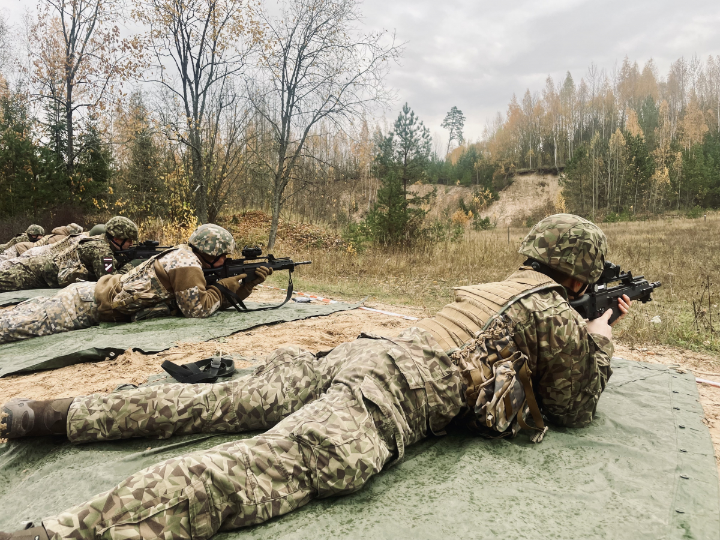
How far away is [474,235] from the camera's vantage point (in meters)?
15.3

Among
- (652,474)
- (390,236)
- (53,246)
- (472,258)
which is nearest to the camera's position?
(652,474)

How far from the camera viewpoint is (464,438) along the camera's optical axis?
2.29 metres

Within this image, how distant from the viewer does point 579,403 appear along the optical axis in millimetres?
2229

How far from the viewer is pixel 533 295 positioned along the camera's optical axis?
6.77 ft

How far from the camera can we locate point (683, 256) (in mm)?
10422

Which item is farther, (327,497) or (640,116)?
(640,116)

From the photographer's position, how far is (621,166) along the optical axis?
117 feet

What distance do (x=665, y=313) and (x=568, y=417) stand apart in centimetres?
464

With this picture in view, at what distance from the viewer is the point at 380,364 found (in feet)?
6.37

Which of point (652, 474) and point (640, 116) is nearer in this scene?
point (652, 474)

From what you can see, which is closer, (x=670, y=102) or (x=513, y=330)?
(x=513, y=330)

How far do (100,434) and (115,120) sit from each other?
58.9 ft

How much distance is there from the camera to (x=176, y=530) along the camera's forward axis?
141 cm

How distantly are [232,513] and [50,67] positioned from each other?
781 inches

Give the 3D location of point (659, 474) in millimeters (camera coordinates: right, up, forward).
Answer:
(1451, -994, 1990)

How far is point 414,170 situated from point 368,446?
1412cm

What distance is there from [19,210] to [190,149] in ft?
23.1

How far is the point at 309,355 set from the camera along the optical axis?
2432 millimetres

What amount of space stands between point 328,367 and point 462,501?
35.9 inches

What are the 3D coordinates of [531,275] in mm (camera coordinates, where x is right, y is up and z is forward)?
(925, -27, 2207)

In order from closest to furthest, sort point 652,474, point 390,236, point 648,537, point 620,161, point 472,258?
point 648,537 < point 652,474 < point 472,258 < point 390,236 < point 620,161

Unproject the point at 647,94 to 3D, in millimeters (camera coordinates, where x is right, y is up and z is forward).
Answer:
(34666, 21147, 49438)
